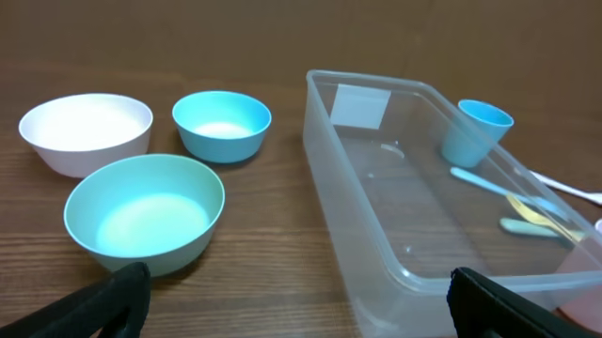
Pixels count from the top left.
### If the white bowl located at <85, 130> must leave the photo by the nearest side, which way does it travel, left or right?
left

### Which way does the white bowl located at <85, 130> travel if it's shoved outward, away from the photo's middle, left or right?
left

